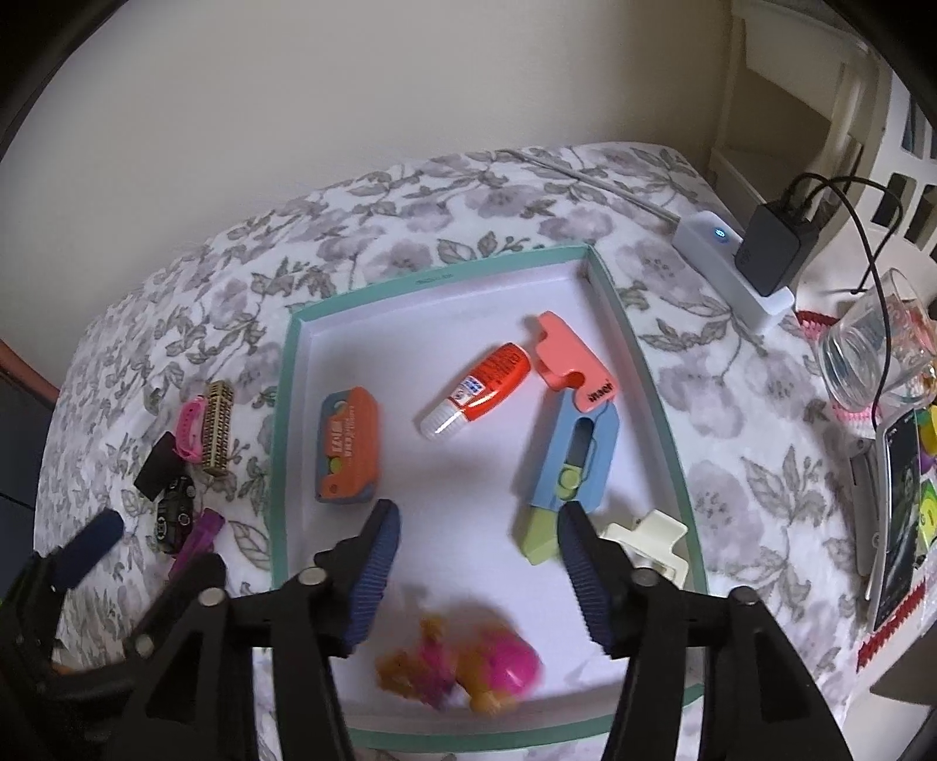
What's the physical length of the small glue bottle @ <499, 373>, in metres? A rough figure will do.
About 0.08 metres.
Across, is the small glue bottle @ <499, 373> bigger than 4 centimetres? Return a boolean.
False
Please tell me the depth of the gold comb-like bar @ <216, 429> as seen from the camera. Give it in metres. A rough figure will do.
About 0.24 metres.
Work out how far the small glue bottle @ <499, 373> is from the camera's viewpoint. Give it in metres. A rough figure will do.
About 0.21 metres.
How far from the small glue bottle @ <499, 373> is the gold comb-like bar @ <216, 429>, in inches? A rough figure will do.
About 9 inches.
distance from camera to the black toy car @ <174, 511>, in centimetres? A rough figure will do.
About 21 centimetres.
